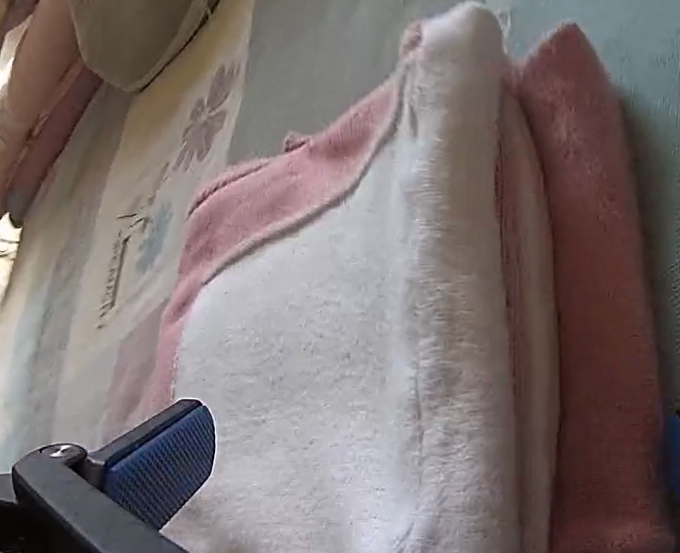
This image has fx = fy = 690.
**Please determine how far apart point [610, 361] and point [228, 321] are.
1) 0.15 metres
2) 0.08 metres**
1

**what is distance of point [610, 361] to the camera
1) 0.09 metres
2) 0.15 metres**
2

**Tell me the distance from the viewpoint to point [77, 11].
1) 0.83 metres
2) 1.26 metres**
1

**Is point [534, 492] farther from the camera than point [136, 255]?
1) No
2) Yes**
1

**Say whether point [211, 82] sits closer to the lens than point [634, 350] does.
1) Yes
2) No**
2

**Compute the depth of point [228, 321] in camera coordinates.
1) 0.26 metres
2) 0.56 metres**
1

